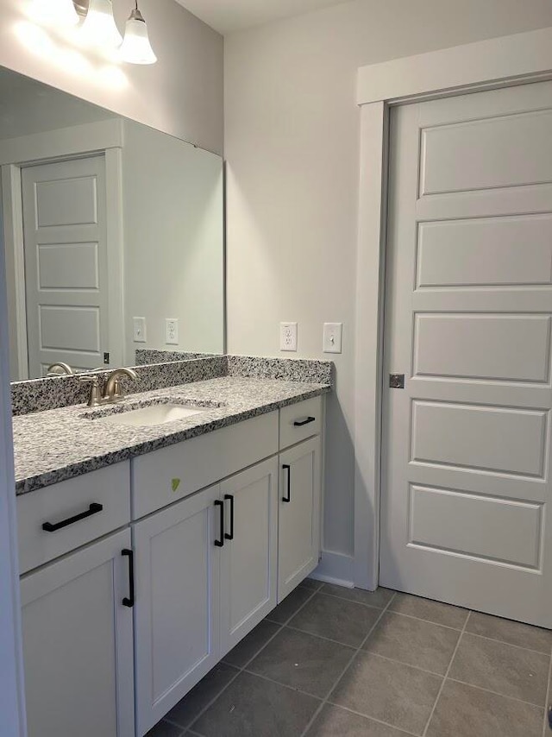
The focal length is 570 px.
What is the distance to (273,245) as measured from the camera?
2500mm

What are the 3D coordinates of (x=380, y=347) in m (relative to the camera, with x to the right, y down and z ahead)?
(0.43, -0.09, 2.34)

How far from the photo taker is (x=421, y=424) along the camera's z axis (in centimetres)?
232

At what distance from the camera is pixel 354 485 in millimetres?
2418

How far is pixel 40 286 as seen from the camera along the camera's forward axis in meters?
1.79

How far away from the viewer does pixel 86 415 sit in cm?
175

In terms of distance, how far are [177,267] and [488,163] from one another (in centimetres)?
129

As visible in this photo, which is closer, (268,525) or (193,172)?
(268,525)

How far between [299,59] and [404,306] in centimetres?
112

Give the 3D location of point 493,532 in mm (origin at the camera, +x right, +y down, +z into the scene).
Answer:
(851, 638, 2219)

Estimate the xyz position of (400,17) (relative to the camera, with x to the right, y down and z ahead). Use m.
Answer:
(0.47, -1.33, 2.15)

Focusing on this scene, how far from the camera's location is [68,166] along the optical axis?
1843mm

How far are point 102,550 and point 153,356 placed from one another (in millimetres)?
1077

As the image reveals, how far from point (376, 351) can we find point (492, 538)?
2.81ft

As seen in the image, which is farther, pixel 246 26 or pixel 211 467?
pixel 246 26

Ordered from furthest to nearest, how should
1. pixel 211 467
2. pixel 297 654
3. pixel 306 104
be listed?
pixel 306 104 → pixel 297 654 → pixel 211 467

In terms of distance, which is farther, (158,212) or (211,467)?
(158,212)

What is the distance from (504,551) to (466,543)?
0.48 ft

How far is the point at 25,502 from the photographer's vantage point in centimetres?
111

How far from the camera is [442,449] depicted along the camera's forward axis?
90.1 inches

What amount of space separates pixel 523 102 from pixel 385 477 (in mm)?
1523

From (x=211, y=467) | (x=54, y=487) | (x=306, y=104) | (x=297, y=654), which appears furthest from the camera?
(x=306, y=104)

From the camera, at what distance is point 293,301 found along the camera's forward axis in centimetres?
248
